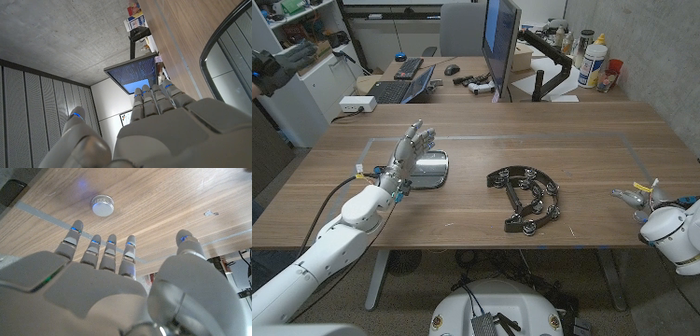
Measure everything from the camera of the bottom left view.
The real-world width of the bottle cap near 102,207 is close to 35mm.
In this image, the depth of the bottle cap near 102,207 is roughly 202mm.
